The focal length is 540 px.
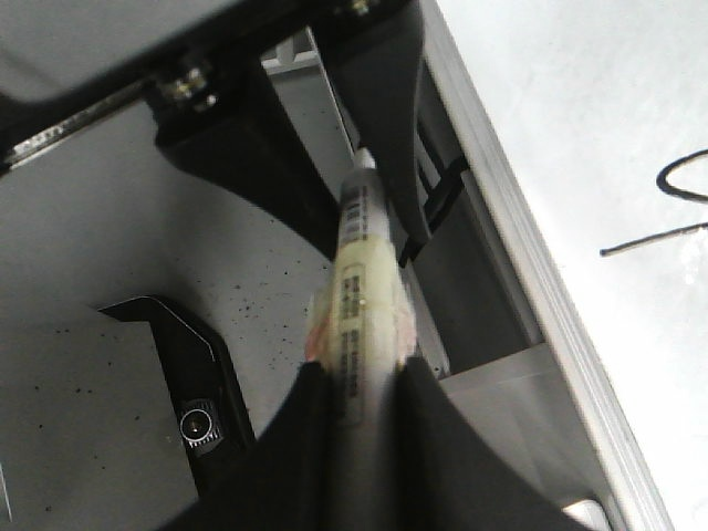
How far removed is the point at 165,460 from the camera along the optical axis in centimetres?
76.0

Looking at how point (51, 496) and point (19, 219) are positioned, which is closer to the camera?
point (51, 496)

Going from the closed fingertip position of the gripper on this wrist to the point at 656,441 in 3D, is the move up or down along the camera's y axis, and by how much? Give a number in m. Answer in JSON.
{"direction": "down", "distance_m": 0.056}

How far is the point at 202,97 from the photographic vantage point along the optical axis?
0.366 ft

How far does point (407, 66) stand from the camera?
4.61 inches

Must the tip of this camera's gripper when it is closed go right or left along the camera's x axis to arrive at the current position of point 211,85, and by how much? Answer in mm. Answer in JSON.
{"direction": "left", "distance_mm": 31}

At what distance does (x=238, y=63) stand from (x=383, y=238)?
0.177 ft

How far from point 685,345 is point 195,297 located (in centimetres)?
96.9

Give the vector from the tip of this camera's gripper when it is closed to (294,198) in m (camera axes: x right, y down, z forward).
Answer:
(-0.017, -0.046, 0.021)

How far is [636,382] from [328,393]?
21.4 centimetres

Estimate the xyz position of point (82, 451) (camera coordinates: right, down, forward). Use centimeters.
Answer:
(-30.6, 21.9, 60.6)

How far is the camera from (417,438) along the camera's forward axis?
83 mm

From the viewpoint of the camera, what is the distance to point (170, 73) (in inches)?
4.37

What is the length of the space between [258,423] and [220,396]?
12.5 cm

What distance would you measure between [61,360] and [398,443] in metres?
0.66

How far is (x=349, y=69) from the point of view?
113 mm

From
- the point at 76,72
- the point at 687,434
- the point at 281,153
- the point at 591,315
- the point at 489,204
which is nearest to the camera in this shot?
the point at 76,72

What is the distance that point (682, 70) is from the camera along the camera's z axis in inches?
9.67

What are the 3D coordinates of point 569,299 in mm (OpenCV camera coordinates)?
(108, 23, 280)

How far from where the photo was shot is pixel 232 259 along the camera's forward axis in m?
1.12

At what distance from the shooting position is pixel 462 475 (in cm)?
7.3

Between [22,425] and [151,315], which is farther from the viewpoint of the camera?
[151,315]

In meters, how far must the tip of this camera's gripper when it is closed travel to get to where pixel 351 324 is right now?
0.02

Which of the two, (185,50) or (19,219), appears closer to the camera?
(185,50)

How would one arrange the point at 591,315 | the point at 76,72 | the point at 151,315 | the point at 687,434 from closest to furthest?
1. the point at 76,72
2. the point at 687,434
3. the point at 591,315
4. the point at 151,315

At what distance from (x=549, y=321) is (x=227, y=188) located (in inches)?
8.21

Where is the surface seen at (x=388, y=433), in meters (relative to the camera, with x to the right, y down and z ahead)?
(0.005, 0.030, 0.092)
